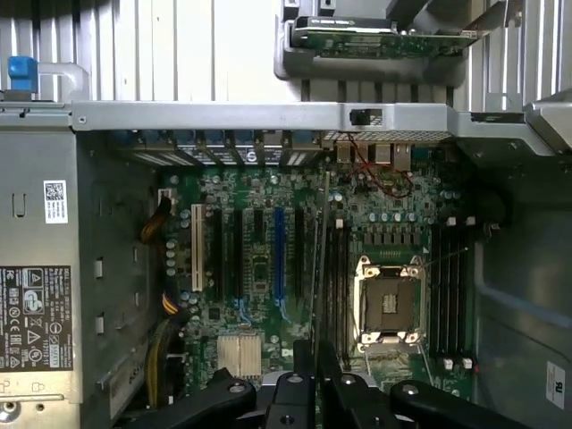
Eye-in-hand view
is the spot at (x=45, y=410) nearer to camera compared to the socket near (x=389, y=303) Yes
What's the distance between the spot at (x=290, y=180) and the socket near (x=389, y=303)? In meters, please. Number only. 0.166
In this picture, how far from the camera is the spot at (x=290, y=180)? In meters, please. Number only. 0.363
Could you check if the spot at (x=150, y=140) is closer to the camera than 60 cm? Yes
